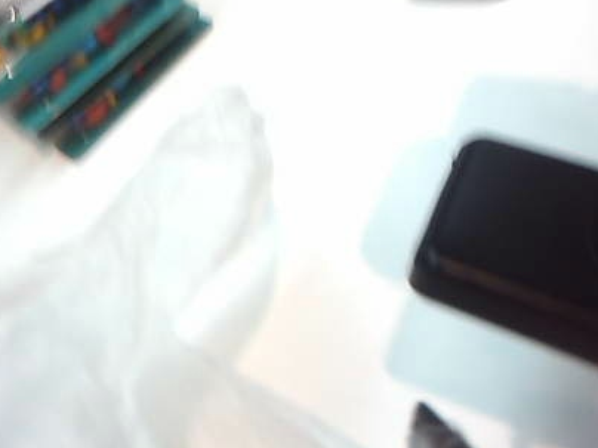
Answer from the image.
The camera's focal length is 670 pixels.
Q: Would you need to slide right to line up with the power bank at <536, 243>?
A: Yes
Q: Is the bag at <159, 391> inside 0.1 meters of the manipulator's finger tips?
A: No
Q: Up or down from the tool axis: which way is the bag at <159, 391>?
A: Down
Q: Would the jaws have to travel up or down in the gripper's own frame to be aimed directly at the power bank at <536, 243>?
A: Down
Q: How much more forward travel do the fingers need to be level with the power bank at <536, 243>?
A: Approx. 8.3 centimeters
